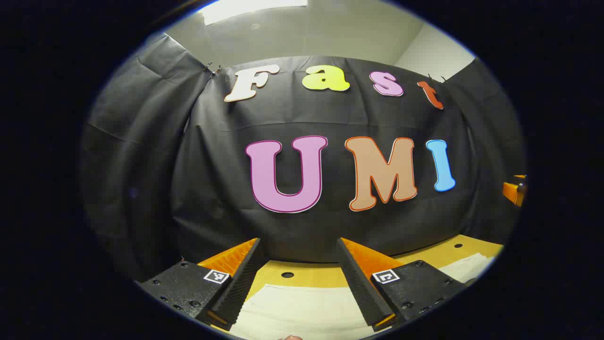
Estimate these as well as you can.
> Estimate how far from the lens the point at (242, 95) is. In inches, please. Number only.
26.5
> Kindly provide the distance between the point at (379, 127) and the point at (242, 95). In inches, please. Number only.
27.9
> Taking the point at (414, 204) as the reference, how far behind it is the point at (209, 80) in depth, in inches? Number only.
10.2
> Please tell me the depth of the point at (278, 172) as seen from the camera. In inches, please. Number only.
21.8
